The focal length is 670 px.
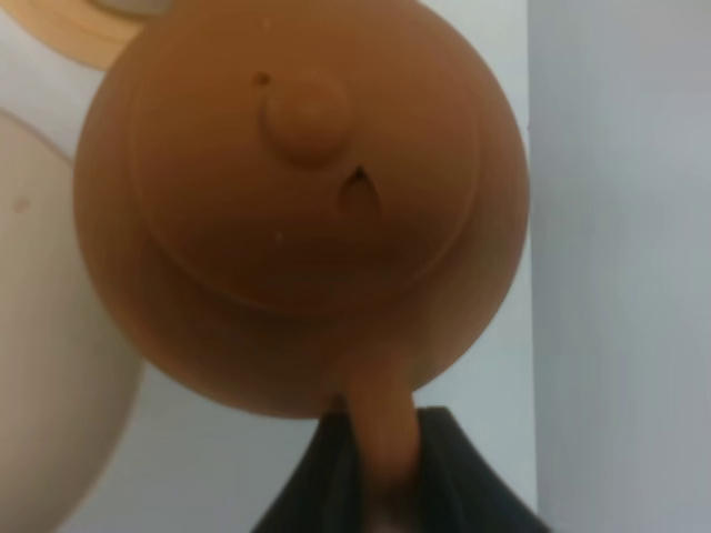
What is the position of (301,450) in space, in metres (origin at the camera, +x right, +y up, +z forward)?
(-0.019, -0.060, 0.225)

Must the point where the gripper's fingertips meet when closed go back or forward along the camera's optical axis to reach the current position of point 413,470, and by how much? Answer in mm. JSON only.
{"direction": "back", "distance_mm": 19}

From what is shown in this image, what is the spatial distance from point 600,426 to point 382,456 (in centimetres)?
30.0

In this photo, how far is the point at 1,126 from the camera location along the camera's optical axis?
14.7cm

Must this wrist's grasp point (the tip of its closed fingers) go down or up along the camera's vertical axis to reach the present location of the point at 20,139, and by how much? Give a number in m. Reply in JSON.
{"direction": "up", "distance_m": 0.058}

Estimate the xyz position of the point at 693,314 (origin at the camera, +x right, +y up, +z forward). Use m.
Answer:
(0.156, -0.021, 0.318)

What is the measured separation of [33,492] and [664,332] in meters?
0.284

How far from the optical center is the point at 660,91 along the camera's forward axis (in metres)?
0.305

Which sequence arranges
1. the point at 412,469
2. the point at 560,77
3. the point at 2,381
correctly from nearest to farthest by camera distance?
the point at 412,469
the point at 2,381
the point at 560,77

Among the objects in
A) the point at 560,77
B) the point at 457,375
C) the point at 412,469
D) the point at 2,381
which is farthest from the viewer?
the point at 560,77

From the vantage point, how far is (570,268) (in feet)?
1.165

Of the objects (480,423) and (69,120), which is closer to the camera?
(69,120)

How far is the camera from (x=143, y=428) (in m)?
0.181

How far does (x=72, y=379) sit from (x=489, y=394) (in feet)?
0.669

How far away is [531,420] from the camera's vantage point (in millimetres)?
348

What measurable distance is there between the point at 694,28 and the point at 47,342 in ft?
0.914

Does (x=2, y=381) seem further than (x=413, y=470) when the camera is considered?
Yes

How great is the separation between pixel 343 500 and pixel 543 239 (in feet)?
0.963

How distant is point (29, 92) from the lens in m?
0.152

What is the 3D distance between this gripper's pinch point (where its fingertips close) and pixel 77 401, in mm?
76

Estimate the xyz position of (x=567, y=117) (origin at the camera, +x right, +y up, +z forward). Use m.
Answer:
(0.103, 0.075, 0.337)

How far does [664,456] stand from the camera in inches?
13.55

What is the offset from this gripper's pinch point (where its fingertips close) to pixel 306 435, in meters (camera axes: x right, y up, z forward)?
(-0.020, -0.026, 0.106)

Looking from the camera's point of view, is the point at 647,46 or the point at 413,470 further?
the point at 647,46

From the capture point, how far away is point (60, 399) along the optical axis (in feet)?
0.506

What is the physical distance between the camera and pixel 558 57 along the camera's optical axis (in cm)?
33.3

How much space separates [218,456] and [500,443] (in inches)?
6.66
